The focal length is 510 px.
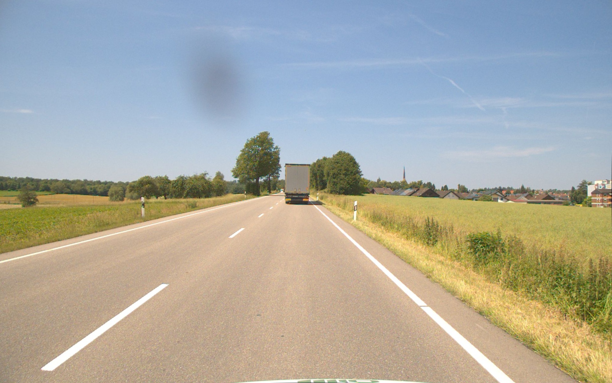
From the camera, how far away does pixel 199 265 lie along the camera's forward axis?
10498 millimetres

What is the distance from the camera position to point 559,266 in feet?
28.1

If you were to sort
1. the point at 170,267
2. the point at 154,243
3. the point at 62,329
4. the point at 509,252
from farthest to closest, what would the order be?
1. the point at 154,243
2. the point at 509,252
3. the point at 170,267
4. the point at 62,329

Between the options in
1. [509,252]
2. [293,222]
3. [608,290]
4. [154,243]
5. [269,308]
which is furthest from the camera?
[293,222]

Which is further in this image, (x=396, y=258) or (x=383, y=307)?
(x=396, y=258)

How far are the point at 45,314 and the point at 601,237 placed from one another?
15.7 meters

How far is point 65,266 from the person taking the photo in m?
10.0

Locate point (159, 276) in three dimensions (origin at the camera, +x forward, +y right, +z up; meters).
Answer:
(8.97, -2.64, -1.46)

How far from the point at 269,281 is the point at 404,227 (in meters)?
14.5

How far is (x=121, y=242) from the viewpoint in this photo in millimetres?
14603

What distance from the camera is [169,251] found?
1262 centimetres

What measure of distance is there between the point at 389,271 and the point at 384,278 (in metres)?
0.74

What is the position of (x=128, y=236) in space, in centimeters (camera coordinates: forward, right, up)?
(1618, -573, -145)

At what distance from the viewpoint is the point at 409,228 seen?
20633 mm

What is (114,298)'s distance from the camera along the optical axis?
7161mm

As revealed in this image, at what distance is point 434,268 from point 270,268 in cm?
316

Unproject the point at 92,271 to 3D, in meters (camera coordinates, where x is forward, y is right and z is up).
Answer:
(9.43, -4.00, -1.45)

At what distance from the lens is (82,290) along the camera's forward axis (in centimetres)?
773

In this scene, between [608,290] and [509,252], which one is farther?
[509,252]

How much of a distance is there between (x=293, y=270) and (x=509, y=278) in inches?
172

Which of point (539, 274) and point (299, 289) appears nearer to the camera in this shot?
point (299, 289)

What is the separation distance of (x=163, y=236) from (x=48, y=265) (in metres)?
6.22

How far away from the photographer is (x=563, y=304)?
8195 mm
